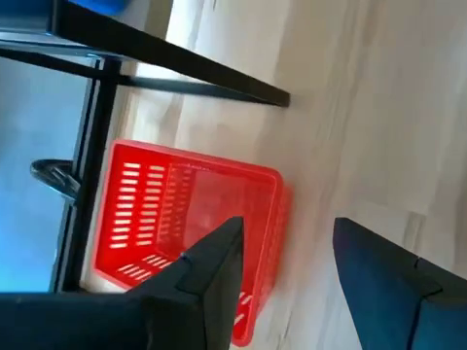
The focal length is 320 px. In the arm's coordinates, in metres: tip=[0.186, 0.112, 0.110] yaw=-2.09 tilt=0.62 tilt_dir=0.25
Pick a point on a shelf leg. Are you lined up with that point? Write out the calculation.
Shelf leg: at (181, 63)
Where the gripper would land if lowered vertically: (361, 217)
Offset right in the picture ≈ -0.053 m
Offset up in the picture ≈ 0.072 m
Picture right, in the arm's axes = (cos(yaw), sin(yaw)) = (cos(-2.09), sin(-2.09)) = (-0.496, -0.868)
Picture up, in the arm's axes = (-sin(yaw), cos(yaw)) = (0.868, -0.496)
Move = offset right × picture right + offset up × picture up = -0.053 × (-0.496, -0.868) + 0.072 × (0.868, -0.496) = (0.089, 0.010) m
Goal = tip + move = (0.186, 0.112) + (0.089, 0.010) = (0.275, 0.122) m
Length of the move = √(0.089² + 0.010²) = 0.090 m
Lined up (within 0.02 m)? 0.090 ≥ 0.02, so no
